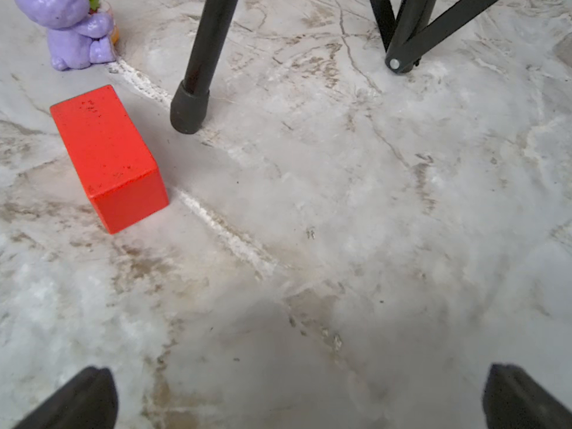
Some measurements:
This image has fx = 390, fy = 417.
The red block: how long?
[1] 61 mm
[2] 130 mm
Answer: 1
